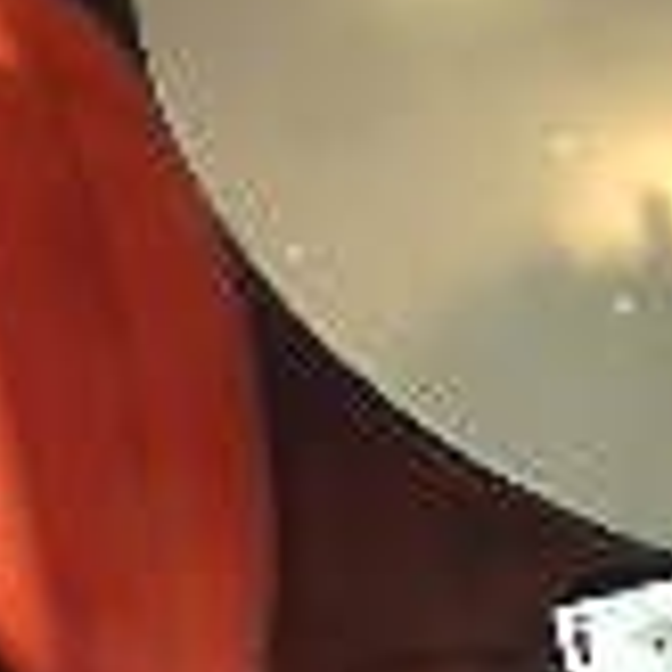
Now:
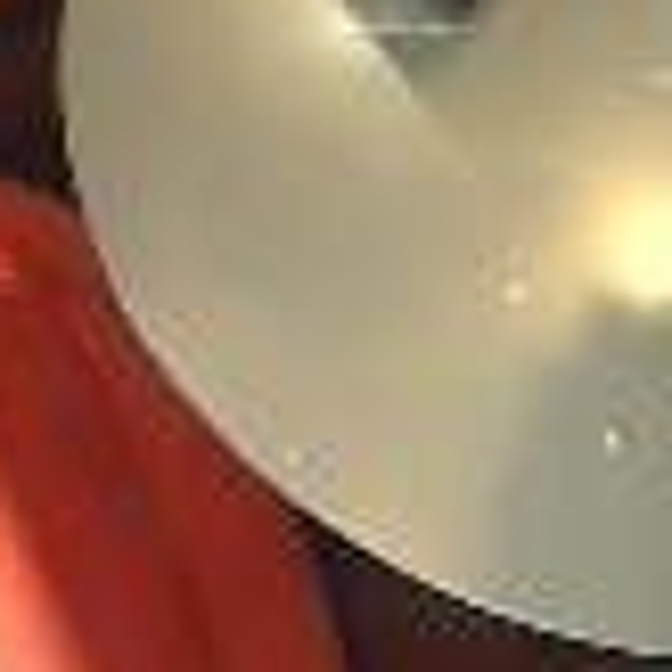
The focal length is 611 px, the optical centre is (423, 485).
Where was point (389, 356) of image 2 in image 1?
[419, 178]
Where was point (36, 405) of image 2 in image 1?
[20, 195]
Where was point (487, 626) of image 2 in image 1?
[423, 515]
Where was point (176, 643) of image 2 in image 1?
[115, 464]
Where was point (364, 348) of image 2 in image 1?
[396, 165]
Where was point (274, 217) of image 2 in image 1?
[334, 19]
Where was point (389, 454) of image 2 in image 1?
[396, 276]
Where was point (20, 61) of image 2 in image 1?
out of view
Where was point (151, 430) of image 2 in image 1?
[130, 245]
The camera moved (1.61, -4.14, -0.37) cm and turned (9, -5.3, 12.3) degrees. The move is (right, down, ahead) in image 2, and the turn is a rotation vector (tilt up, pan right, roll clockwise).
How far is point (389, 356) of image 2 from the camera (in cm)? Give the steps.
In image 1: (419, 178)
Lens distortion: too large to triangulate
Estimated depth ≈ 32.5 cm
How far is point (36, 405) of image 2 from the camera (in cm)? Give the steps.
In image 1: (20, 195)
Lens distortion: too large to triangulate
Estimated depth ≈ 71.7 cm
